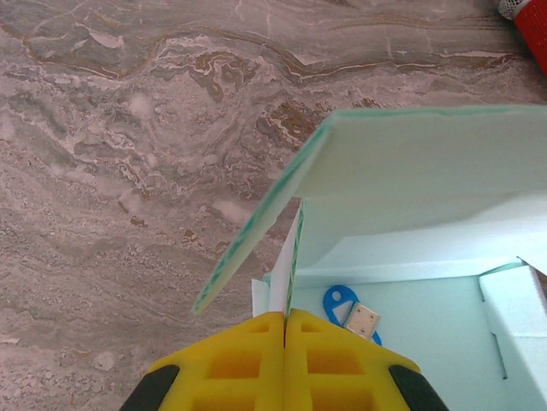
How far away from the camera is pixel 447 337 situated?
0.674 feet

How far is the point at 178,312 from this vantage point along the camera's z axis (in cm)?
20.0

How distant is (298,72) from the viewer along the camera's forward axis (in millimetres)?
272

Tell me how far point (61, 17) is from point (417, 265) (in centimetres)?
32.7

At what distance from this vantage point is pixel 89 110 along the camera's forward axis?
241mm

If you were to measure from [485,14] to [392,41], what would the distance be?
10.9 cm

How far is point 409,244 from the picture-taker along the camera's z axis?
169 mm

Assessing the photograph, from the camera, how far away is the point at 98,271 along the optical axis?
204mm

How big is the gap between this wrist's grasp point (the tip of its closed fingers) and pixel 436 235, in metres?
0.100

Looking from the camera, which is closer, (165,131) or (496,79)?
(165,131)

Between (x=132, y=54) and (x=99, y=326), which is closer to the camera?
(x=99, y=326)

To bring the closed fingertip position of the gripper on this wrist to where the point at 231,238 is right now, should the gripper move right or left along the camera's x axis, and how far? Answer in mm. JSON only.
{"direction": "left", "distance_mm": 32}

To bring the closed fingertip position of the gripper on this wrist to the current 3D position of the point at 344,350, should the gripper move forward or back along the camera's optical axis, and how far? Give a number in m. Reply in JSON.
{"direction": "back", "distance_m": 0.023}

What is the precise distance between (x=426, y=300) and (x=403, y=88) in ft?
0.560

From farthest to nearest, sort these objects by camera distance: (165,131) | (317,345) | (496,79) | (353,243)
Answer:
1. (496,79)
2. (165,131)
3. (353,243)
4. (317,345)

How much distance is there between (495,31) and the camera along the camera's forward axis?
313 mm

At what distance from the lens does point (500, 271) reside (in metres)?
0.200

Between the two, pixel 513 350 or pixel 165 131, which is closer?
pixel 513 350

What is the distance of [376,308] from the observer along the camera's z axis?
209 millimetres

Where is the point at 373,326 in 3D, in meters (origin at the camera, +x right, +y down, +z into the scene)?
(0.058, 0.073, 0.202)

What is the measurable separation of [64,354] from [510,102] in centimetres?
37.6

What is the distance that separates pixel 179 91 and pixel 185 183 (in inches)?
3.05

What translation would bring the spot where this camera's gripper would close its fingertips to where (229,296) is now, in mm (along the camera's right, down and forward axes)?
(-31, 21, 113)

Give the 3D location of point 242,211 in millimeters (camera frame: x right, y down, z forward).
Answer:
(-24, 3, 226)

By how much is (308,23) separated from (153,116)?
158 millimetres

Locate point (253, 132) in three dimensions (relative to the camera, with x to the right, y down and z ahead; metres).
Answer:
(-0.018, -0.054, 0.249)

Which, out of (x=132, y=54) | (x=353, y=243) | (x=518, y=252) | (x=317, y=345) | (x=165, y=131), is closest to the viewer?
(x=317, y=345)
